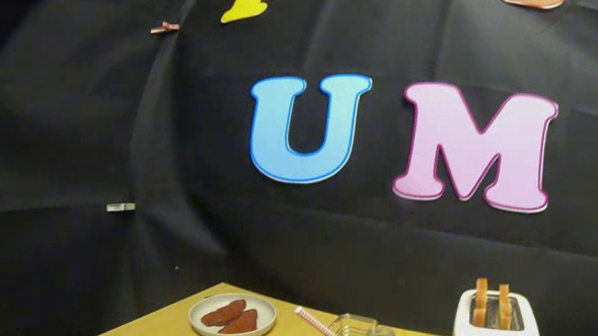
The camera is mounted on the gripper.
Okay, the spot at pixel (216, 251) versus the spot at pixel (509, 208): which one's closer to the camera? Tell me briefly.
Should be the spot at pixel (509, 208).
am i right that the spot at pixel (468, 31) is further from camera than the spot at pixel (587, 116)
Reply YES or NO.
YES
In terms of depth, which comes first from the camera: the spot at pixel (289, 65) or the spot at pixel (203, 311)? Tell me briefly.
It's the spot at pixel (203, 311).
